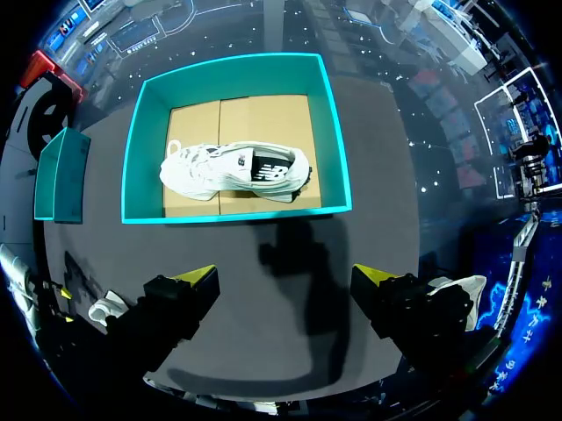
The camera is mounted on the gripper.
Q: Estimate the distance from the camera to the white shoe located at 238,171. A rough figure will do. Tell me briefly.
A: Maybe 271 mm.
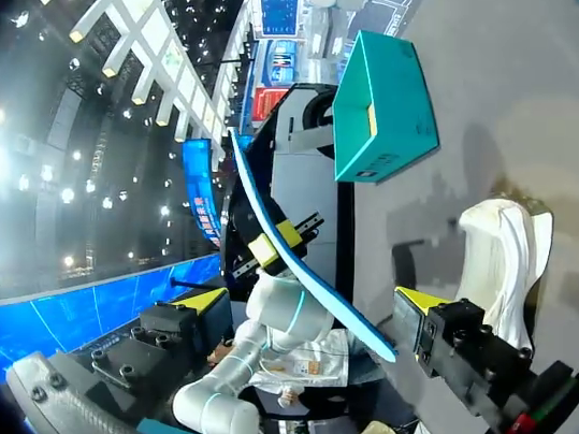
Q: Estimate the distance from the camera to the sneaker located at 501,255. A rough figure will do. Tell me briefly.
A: Maybe 150 mm.
